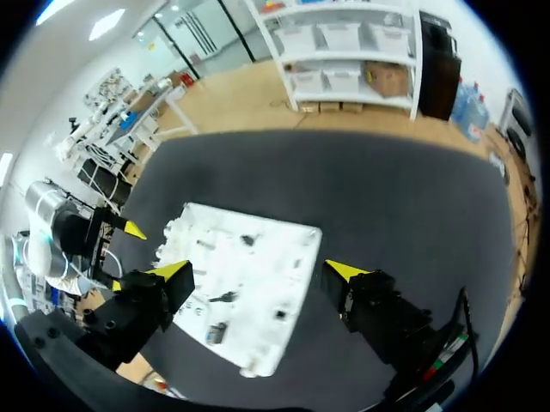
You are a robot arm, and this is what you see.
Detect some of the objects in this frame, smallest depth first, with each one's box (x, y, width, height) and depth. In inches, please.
- white board: [156, 203, 166, 174], 10.3 in
- brown cardboard box: [366, 62, 43, 35], 33.8 in
- white storage bin: [323, 62, 38, 31], 41.4 in
- white storage bin: [290, 70, 34, 23], 47.5 in
- brown cardboard box: [129, 90, 26, 22], 47.8 in
- brown cardboard box: [342, 102, 22, 11], 48.6 in
- brown cardboard box: [319, 101, 21, 11], 52.6 in
- brown cardboard box: [297, 101, 22, 11], 56.3 in
- brown cardboard box: [123, 89, 15, 16], 69.9 in
- brown cardboard box: [167, 70, 14, 18], 101.2 in
- brown cardboard box: [157, 101, 12, 16], 109.8 in
- red object: [180, 72, 14, 16], 110.2 in

